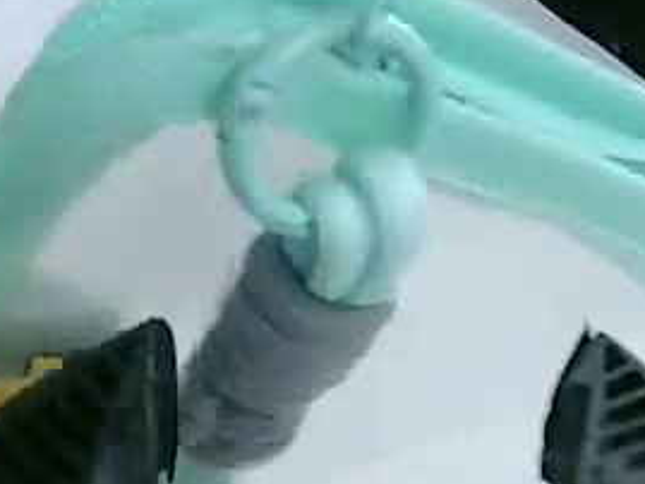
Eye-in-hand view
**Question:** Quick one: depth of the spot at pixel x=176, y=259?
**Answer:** 14.4 in

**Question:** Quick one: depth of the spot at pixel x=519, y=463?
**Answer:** 13.9 in

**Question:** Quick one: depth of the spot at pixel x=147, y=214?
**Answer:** 14.7 in

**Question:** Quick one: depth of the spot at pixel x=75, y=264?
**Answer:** 13.9 in

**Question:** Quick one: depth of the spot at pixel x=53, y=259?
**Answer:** 13.8 in

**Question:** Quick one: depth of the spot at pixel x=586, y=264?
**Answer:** 16.3 in

